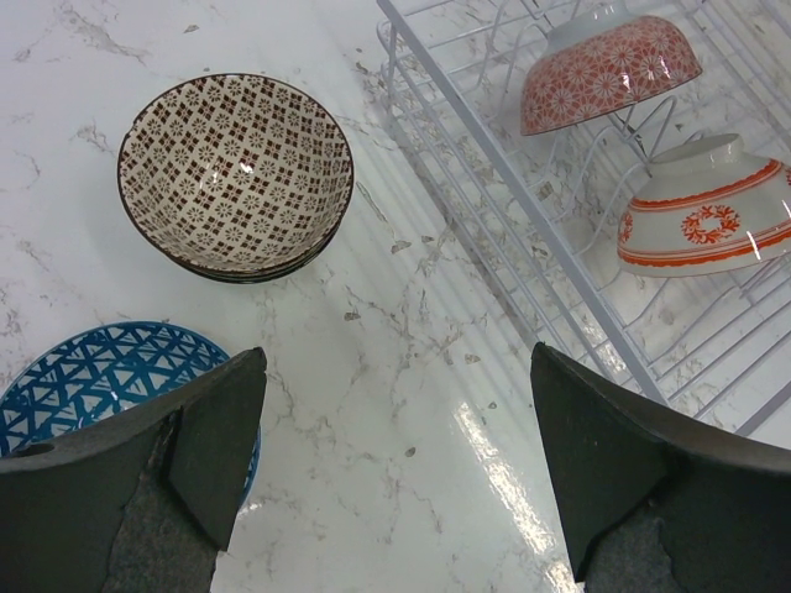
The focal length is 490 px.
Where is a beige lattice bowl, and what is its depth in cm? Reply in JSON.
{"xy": [237, 172], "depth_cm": 29.9}
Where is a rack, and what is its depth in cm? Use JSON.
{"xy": [534, 204], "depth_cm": 23.3}
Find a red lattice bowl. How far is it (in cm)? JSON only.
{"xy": [608, 61], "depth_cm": 27.7}
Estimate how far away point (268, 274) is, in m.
0.251
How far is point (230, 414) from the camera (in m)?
0.118
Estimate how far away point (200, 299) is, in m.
0.301
